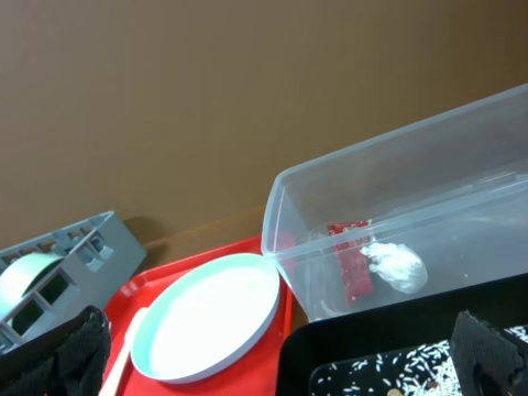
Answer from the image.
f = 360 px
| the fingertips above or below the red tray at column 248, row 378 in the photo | above |
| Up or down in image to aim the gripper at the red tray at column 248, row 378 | down |
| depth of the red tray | 31.9 cm |
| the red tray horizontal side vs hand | left |
